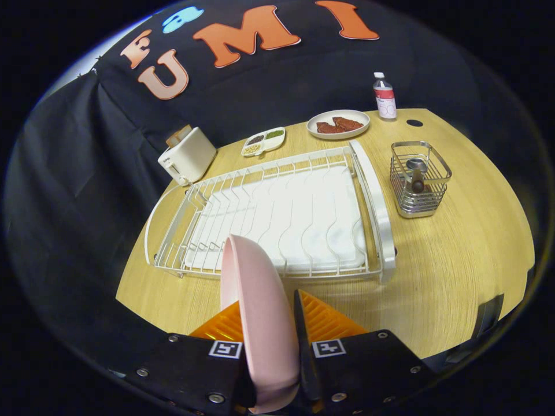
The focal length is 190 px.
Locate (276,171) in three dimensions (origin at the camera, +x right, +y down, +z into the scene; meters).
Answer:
(-0.003, -0.099, 0.438)

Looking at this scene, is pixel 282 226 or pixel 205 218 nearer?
pixel 282 226

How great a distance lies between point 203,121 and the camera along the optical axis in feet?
2.408

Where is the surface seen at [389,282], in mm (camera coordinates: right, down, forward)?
(146, 108, 196)

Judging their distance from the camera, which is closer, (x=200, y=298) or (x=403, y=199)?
(x=403, y=199)

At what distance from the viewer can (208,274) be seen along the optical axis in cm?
28.0

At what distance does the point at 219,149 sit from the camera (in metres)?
0.738

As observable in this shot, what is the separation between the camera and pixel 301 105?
2.034ft

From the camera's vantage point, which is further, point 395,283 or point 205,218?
point 205,218

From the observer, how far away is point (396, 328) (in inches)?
5.82

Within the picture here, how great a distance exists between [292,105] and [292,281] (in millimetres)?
686

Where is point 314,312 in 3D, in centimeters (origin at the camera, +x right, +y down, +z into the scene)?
(2.3, 7.4, 9.9)

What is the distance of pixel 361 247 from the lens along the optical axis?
0.791 ft

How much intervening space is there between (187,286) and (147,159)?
91.5 cm

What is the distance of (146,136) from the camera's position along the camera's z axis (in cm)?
81.5

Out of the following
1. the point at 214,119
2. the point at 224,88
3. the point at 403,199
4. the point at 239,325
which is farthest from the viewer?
the point at 214,119

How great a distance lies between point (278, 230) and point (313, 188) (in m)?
0.112

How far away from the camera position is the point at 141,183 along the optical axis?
0.866 metres

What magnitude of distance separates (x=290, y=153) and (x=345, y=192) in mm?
239

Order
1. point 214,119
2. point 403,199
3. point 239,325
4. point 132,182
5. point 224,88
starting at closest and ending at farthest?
point 239,325
point 403,199
point 224,88
point 214,119
point 132,182

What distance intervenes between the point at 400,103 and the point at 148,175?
4.214 feet

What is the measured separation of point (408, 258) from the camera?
0.672ft

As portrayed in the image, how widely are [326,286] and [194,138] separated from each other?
2.064 ft
